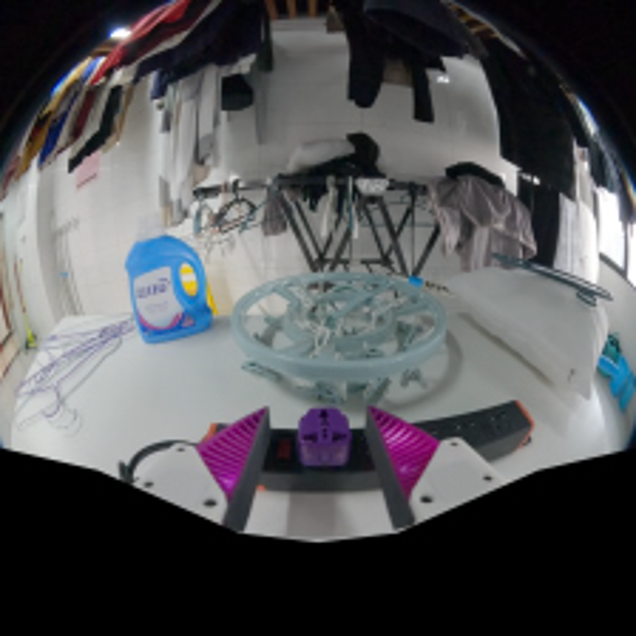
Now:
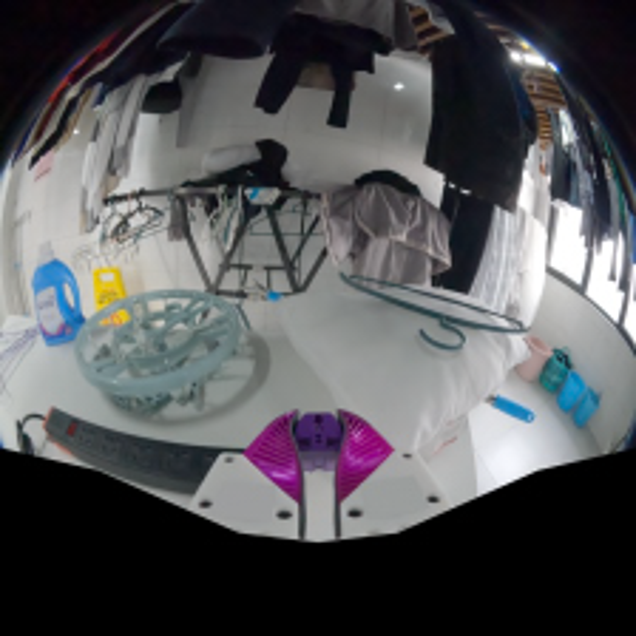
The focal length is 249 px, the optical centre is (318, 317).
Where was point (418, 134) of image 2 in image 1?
[483, 129]
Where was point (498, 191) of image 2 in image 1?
[561, 180]
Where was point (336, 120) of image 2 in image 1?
[421, 115]
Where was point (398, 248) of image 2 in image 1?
[496, 236]
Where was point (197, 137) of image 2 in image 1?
[274, 134]
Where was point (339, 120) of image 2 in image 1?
[424, 115]
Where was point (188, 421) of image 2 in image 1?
[421, 399]
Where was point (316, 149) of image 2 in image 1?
[396, 143]
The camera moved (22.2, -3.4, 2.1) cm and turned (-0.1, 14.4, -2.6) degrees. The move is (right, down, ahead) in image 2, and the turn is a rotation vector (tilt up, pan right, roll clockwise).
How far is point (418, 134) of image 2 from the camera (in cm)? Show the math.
Match in image 1: (483, 129)
Lens distortion: too large to triangulate
Depth by eye ≈ 124.2 cm
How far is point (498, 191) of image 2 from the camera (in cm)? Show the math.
Match in image 1: (561, 180)
Lens distortion: too large to triangulate
Depth by eye ≈ 73.8 cm
